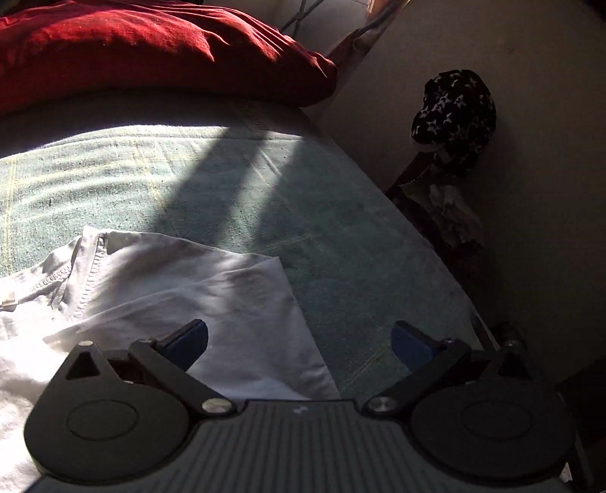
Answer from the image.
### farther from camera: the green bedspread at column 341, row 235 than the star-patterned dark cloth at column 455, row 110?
No

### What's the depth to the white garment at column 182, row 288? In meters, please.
0.196m

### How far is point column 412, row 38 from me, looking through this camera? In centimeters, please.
112.4cm

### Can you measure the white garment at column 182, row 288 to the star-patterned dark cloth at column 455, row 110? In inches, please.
40.0in

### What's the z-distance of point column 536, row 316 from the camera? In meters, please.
0.983m

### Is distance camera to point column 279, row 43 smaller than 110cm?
Yes

